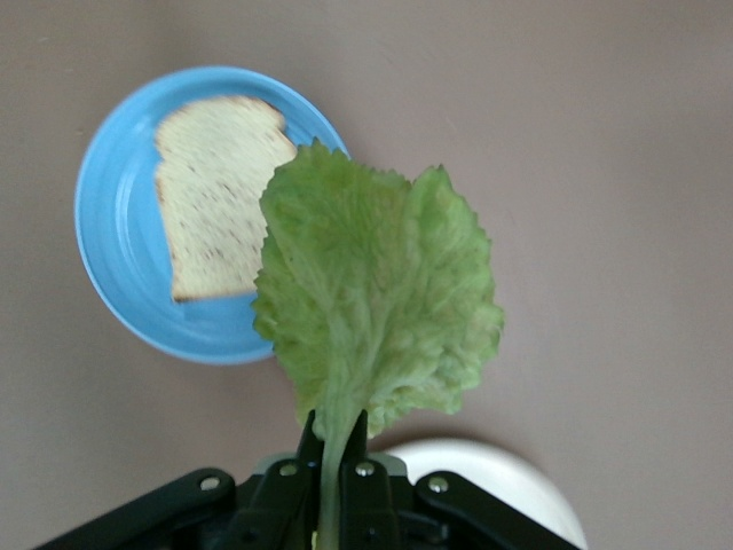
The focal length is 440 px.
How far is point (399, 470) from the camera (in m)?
0.125
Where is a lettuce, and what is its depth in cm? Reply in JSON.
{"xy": [380, 317], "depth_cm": 14.1}
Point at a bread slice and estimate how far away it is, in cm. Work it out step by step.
Position in the image: (222, 146)
Opposite edges: (217, 98), (241, 292)
Span in pixels = √((241 − 217)² + (292 − 98)²) = 195 px
True span ≈ 12.9 cm
Depth = focal length × true span / span in pixels = 440 × 12.9 / 195 = 29.1 cm
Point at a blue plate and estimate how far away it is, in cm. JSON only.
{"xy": [123, 246], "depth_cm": 31.2}
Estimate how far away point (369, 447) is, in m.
0.320
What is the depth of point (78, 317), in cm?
33.1
